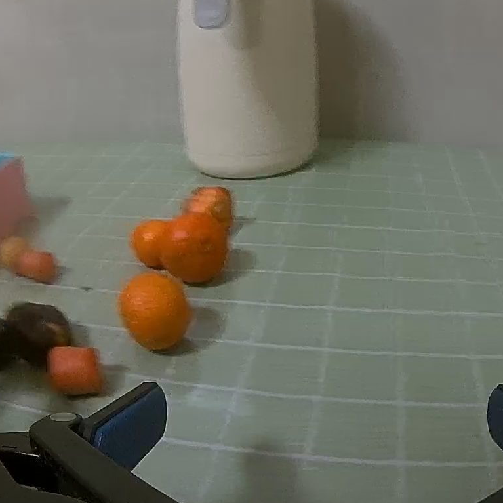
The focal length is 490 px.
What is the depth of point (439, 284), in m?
0.290
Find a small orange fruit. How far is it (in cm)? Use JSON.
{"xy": [152, 303], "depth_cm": 22.1}
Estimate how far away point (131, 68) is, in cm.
54.2
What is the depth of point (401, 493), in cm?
16.9
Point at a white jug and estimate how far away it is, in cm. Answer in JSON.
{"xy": [247, 16], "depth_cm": 35.1}
